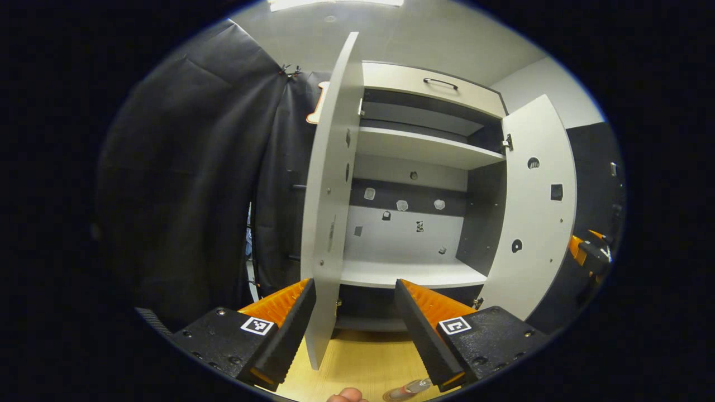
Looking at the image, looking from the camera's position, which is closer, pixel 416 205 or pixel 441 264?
pixel 441 264

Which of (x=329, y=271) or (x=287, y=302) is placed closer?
(x=287, y=302)

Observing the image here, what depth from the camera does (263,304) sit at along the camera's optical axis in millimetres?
91

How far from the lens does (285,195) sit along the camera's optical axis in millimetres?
780

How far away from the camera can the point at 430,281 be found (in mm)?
424

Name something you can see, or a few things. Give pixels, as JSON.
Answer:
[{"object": "small clear bottle", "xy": [408, 389]}, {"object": "pale wooden bench", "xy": [357, 357]}]

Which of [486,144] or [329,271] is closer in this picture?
[329,271]

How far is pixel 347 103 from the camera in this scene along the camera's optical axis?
0.216 meters

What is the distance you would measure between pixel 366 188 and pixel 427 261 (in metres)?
0.403

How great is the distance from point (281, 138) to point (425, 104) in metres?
0.660

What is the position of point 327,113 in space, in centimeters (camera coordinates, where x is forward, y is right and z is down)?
(15.9, -3.1, -10.5)

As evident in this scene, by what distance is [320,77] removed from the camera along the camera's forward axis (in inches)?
30.88

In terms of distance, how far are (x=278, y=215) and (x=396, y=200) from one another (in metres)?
0.524

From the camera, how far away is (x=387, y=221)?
70.3cm

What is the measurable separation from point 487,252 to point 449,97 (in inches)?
22.78

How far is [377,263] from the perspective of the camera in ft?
1.861

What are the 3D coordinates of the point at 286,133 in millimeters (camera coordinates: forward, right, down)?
(771, -350, -393)

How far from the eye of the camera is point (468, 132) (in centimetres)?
61.2
